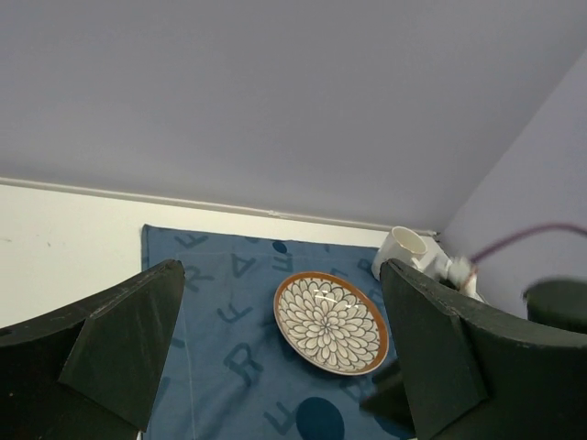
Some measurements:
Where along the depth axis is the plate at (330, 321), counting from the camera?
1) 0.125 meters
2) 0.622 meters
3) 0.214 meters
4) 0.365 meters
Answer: 2
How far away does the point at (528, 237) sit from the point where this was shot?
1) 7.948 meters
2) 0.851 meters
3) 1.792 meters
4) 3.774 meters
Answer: 2
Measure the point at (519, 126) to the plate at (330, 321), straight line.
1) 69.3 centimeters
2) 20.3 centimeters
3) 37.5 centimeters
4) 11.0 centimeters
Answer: 1
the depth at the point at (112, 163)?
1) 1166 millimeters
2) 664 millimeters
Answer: 2
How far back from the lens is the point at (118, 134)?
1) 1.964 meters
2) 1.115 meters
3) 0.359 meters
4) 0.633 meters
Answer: 4
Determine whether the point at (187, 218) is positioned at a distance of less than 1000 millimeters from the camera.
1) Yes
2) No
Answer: 1
